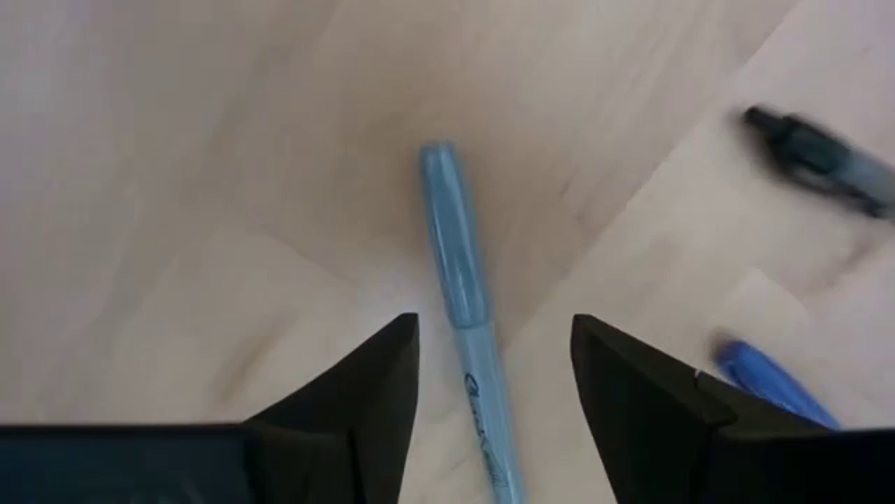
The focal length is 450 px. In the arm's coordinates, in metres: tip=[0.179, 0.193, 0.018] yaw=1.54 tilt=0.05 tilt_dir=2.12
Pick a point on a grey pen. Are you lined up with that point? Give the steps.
Grey pen: pixel (462, 303)
Going straight down, the gripper lands at: (480, 284)
Error right in the picture ≈ -0.006 m
Error up in the picture ≈ -0.005 m
Picture right, in the arm's axes = (cos(yaw), sin(yaw)) = (cos(1.54), sin(1.54)) = (0.031, 1.000)
Picture up, in the arm's axes = (-sin(yaw), cos(yaw)) = (-1.000, 0.031)
Move = error right · picture right + error up · picture up = -0.006 · (0.031, 1.000) + (-0.005) · (-1.000, 0.031) = (0.005, -0.006) m
Target = tip + move = (0.179, 0.193) + (0.005, -0.006) = (0.184, 0.187) m
Distance to move = √(0.005² + (-0.006)²) = 0.008 m
Lined up (within 0.02 m)? 0.008 < 0.02, so yes
